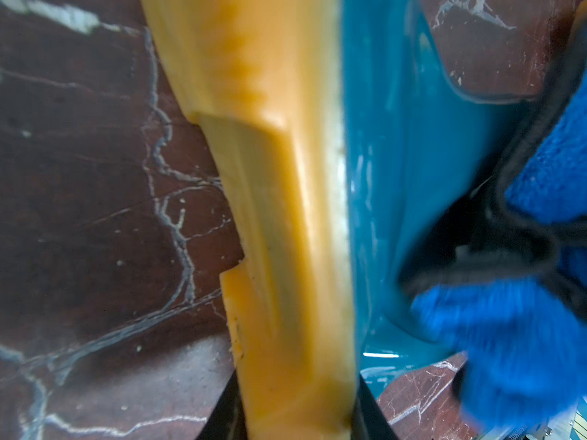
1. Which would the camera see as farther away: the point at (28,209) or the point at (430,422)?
point at (430,422)
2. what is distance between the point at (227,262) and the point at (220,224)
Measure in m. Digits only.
0.016
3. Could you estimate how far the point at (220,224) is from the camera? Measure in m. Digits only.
0.103
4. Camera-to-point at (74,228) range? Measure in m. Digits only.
0.081
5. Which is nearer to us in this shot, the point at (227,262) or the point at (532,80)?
point at (227,262)
